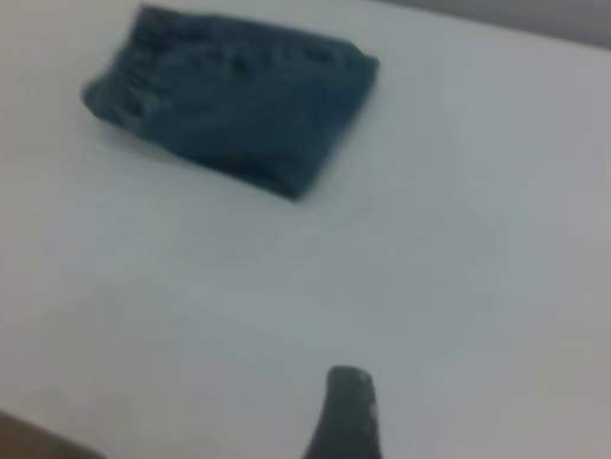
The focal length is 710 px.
**Question:** Which object has the greater depth, point (441,44) or point (128,444)?
**Answer:** point (441,44)

**Question:** What is the distance between the camera and point (572,177)? Report lengths in centimetres.
**Answer:** 64.5 centimeters

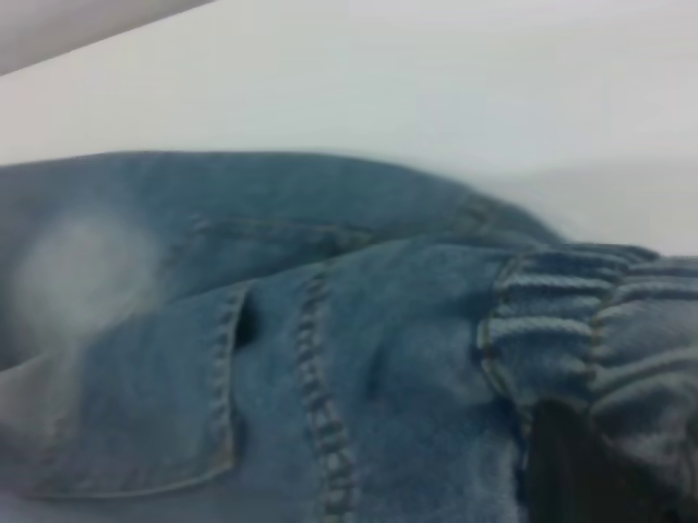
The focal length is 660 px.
**Question:** Which object has the greater depth, point (629,75) or point (359,21)?
**Answer:** point (359,21)

**Question:** What is the distance between the camera and point (320,17)? Report lengths in centimetres.
**Answer:** 34.8 centimeters

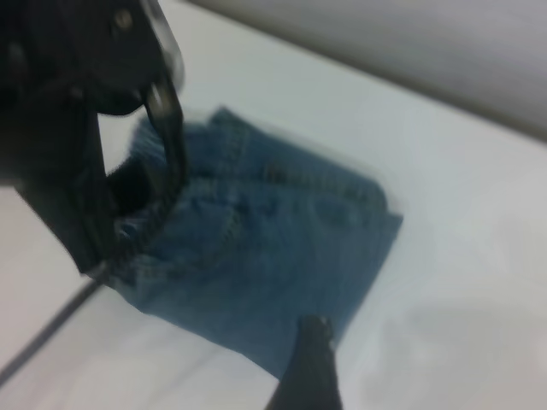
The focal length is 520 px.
**Question:** What is the distance between the camera and point (513,276)? Report lengths in centimetres.
**Answer:** 47.6 centimeters

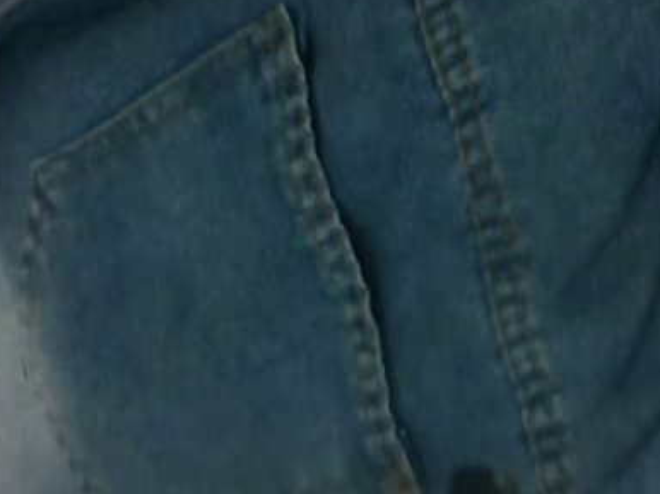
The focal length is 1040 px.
**Question:** What is the distance between the camera and point (337,228)? Report lengths in centimetres.
**Answer:** 23.3 centimeters

